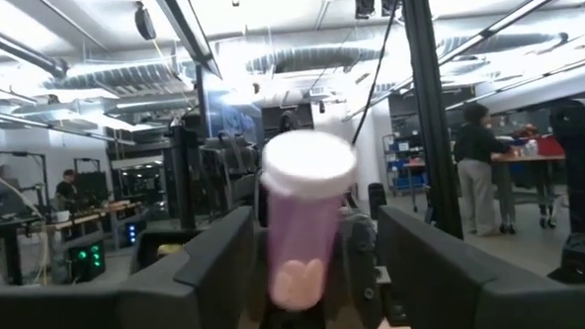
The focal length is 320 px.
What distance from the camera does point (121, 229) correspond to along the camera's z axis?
5.29m

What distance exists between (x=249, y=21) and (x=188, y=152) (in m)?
3.35

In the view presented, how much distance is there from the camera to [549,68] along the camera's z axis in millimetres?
5071

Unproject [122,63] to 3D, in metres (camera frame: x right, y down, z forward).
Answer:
(-2.199, -1.299, 4.073)

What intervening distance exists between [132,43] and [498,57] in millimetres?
5417

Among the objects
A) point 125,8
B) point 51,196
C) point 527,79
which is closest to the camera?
point 125,8

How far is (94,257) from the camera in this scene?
4.41 metres

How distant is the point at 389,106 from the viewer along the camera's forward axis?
576.8 cm

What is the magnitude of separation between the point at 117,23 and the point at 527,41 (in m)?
5.29

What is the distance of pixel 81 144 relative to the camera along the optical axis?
5352 millimetres

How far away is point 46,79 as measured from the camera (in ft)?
13.87

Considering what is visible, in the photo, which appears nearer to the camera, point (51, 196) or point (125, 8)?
point (125, 8)

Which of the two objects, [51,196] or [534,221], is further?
[534,221]

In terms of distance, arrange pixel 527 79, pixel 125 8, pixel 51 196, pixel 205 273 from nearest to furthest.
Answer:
pixel 205 273
pixel 125 8
pixel 51 196
pixel 527 79

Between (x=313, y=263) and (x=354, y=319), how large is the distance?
71 millimetres

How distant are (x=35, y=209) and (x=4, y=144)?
1.60 meters

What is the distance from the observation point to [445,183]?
523 mm

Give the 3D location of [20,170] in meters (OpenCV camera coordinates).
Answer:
(-3.718, 0.081, 4.267)

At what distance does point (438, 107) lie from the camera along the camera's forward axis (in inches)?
20.47

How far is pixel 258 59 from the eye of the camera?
4.32 meters

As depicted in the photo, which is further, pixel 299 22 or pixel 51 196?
pixel 51 196

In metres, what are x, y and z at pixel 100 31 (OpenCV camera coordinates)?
(-2.266, -1.572, 3.711)

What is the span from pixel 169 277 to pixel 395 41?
16.413 feet
